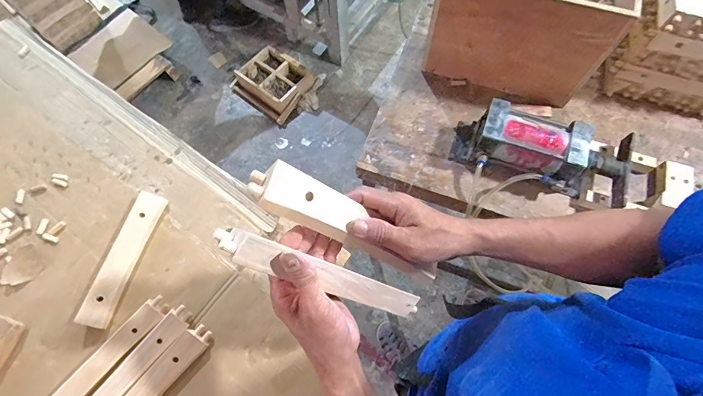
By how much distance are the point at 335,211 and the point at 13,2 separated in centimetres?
197.1

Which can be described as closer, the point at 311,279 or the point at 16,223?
the point at 311,279

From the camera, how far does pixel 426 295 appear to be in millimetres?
1400

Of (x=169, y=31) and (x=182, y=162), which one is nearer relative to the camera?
(x=182, y=162)

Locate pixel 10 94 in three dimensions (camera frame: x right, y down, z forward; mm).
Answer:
(-795, -241, 848)

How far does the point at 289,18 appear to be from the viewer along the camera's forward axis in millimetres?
1789

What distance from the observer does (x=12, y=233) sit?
0.70 meters

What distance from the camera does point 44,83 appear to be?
2.809ft

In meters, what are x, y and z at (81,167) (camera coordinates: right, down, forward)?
(-0.571, -0.065, 0.769)

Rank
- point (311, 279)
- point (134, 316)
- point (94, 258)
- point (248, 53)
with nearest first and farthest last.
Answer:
point (311, 279) → point (134, 316) → point (94, 258) → point (248, 53)

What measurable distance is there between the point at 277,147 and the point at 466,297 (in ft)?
3.41

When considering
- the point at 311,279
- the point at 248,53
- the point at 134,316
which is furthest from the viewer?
the point at 248,53

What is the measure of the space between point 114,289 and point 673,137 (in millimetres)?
1129

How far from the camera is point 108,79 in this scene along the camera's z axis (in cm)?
176.0

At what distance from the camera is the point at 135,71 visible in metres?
1.77

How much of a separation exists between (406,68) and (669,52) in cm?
49.6

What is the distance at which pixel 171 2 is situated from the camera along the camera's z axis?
6.833ft

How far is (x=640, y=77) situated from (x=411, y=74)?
1.523 feet

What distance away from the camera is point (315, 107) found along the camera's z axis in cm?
178.0

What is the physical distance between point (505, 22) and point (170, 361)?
0.83m

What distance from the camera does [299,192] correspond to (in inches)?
14.51

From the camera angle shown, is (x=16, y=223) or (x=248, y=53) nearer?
(x=16, y=223)

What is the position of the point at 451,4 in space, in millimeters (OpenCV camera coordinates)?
(184, -357, 672)
